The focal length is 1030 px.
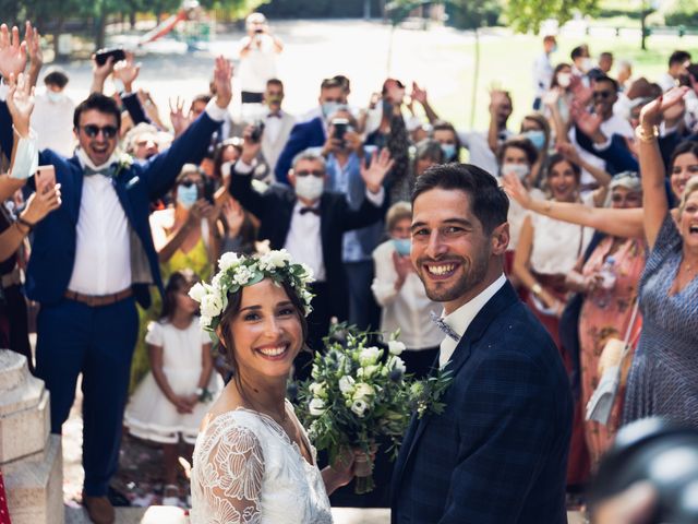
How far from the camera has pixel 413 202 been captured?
10.3 ft

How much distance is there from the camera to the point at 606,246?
6633 mm

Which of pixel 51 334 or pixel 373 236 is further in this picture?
pixel 373 236

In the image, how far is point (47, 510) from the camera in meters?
4.59

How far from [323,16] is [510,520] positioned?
2177 inches

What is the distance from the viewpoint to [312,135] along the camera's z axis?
967 centimetres

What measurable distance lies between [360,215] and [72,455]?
2.60 meters

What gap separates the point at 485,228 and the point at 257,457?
3.05ft

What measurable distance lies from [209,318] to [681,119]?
697 cm

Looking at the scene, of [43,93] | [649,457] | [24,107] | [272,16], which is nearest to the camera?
[649,457]

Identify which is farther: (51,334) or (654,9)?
(654,9)

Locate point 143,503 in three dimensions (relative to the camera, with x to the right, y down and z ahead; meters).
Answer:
(-1.29, 1.52, 6.48)

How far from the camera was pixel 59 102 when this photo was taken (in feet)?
33.4

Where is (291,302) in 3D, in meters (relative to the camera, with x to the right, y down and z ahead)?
(-0.19, 0.13, 3.36)

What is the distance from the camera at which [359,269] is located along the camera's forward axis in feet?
26.7

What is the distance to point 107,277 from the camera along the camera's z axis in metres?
5.94

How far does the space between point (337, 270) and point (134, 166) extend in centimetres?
188

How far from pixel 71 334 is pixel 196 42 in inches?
1440

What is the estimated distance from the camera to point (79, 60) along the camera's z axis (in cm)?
3412

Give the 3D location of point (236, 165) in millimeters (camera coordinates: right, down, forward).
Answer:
(-815, -697, 7453)

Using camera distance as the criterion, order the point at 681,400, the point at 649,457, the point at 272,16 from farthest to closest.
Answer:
the point at 272,16 → the point at 681,400 → the point at 649,457

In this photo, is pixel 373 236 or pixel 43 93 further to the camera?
pixel 43 93

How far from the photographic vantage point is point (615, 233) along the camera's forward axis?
5.77 m
